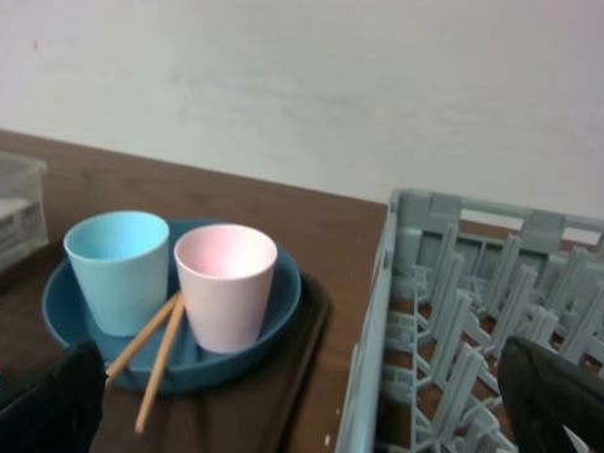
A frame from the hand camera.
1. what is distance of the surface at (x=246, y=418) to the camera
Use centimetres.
27.8 cm
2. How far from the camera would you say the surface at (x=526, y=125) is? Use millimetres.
514 mm
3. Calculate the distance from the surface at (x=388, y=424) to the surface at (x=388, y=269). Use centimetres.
10.4 cm
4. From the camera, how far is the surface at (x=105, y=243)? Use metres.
0.330 m
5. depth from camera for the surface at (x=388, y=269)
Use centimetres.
27.9 cm
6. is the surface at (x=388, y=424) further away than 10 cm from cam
yes
